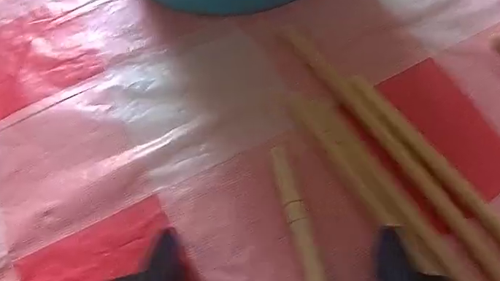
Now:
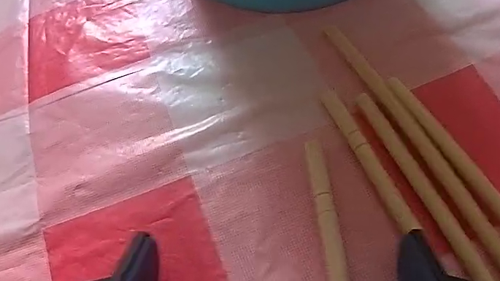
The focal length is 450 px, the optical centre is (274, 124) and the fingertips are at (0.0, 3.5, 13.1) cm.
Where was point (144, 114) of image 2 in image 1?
[103, 133]
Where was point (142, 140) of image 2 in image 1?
[104, 160]
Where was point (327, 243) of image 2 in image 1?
[304, 250]
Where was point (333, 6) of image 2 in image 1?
[286, 6]
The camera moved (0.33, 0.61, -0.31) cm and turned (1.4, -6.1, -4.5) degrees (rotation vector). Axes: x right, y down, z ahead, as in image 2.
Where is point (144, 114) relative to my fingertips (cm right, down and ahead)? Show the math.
Match in image 1: (103, 133)
Lens distortion: small
Without the rotation = (103, 133) rotated by (-1.4, 6.1, 4.5) degrees = (155, 132)
Shift in y = 132 - 114 = 18 px
Pixels from centre = 132 - 124 = 8 px
Depth = (focal length × move down - pixels from centre × move ahead) / shift = (450 × 0.61 - 8 × (-0.31)) / 18 = (274.5 - (-2.48)) / 18 = 276.98 / 18 = 15.4 cm
Right of the camera = (x - centre x) × depth / focal length = (144 - 274) × 15.4 / 450 = -4.4 cm
Down from the camera = (y - centre y) × depth / focal length = (114 - 124) × 15.4 / 450 = -0.3 cm
Offset = (right, down, depth) - fingertips = (-4.4, -0.3, 15.4) - (0.0, 3.5, 13.1) = (-4.4, -3.8, 2.3) cm
Between the fingers? no
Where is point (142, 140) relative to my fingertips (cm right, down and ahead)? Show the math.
Match in image 1: (104, 160)
Lens distortion: small
Without the rotation = (104, 160) rotated by (-1.4, 6.1, 4.5) degrees = (154, 158)
Shift in y = 158 - 140 = 18 px
Pixels from centre = 158 - 124 = 34 px
Depth = (focal length × move down - pixels from centre × move ahead) / shift = (450 × 0.61 - 34 × (-0.31)) / 18 = (274.5 - (-10.54)) / 18 = 285.04 / 18 = 15.8 cm
Right of the camera ≈ -4.8 cm
Down from the camera ≈ 0.6 cm
Offset = (right, down, depth) - fingertips = (-4.8, 0.6, 15.8) - (0.0, 3.5, 13.1) = (-4.8, -2.9, 2.7) cm
Between the fingers? no
